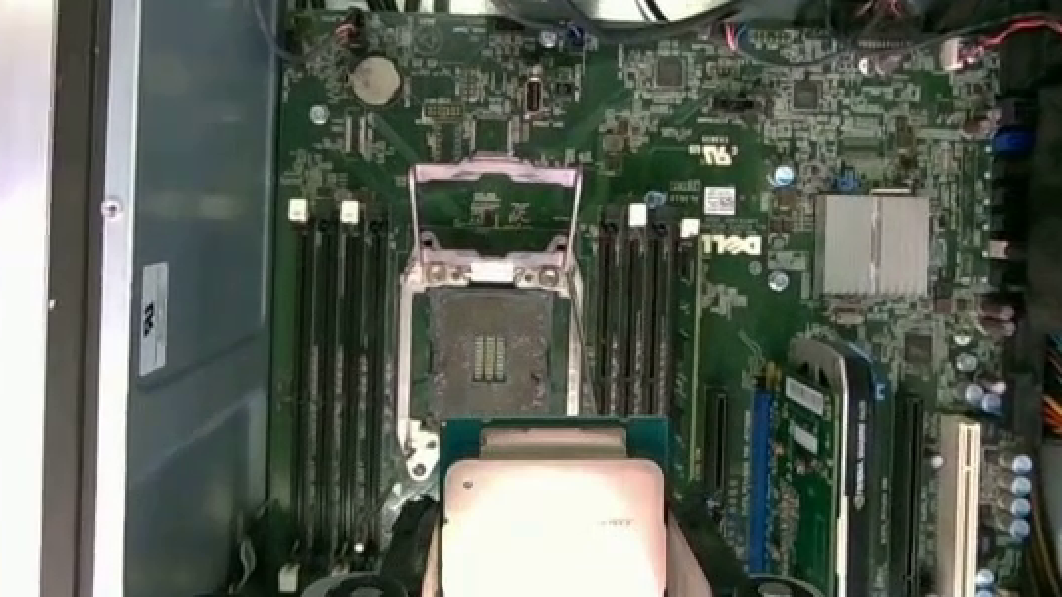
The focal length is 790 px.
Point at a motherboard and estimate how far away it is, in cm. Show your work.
Location: (703, 233)
Opposite edges: (276, 302), (985, 325)
Size in pixels = √((985 - 276)² + (325 - 302)²) = 709 px
Physical size ≈ 30.2 cm
Depth = focal length × physical size / size in pixels = 790 × 30.2 / 709 = 33.7 cm
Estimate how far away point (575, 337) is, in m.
0.329
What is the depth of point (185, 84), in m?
0.222
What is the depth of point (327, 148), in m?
0.330
